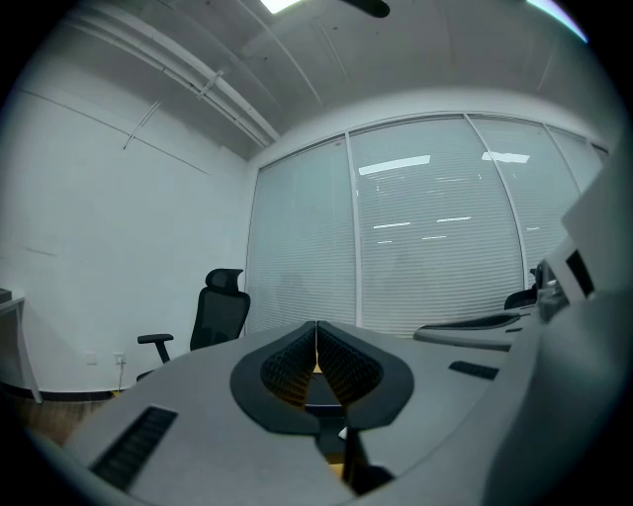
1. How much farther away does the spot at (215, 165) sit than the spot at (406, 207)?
around 479 mm
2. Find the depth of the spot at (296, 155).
around 1342 mm
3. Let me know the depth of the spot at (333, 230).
around 1020 mm
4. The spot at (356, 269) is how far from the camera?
around 893 mm
